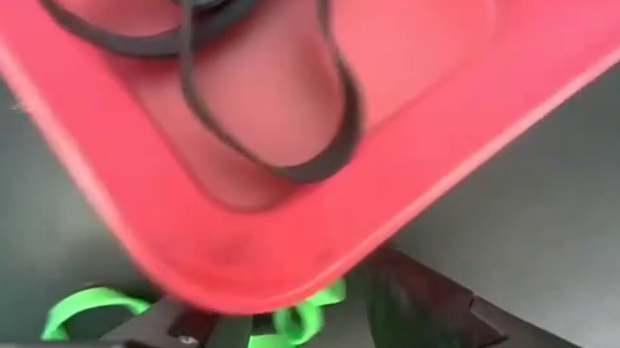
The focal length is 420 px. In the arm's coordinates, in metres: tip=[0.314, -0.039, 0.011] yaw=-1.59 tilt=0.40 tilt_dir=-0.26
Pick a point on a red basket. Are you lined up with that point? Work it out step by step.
Red basket: pixel (479, 29)
Spot straight below the gripper: (295, 258)
Error right in the picture ≈ 0.059 m
Error up in the picture ≈ 0.067 m
Picture right, in the arm's axes = (cos(yaw), sin(yaw)) = (cos(-1.59), sin(-1.59)) = (-0.019, -1.000)
Picture up, in the arm's axes = (-sin(yaw), cos(yaw)) = (1.000, -0.019)
Move = error right * picture right + error up * picture up = 0.059 * (-0.019, -1.000) + 0.067 * (1.000, -0.019) = (0.066, -0.060) m
Goal = tip + move = (0.314, -0.039) + (0.066, -0.060) = (0.380, -0.099) m
Distance to move = sqrt(0.066^2 + (-0.060)^2) = 0.089 m
Lined up (within 0.02 m)? 0.089 >= 0.02, so no
